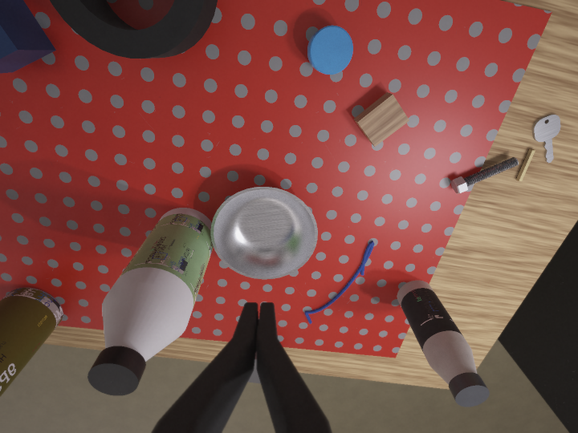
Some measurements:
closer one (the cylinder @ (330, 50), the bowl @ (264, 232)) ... cylinder
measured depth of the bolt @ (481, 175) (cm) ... 33
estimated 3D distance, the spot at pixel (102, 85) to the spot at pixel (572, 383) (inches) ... 29
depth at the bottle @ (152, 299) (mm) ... 230
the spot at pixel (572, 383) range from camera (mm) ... 499
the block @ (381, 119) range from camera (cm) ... 30
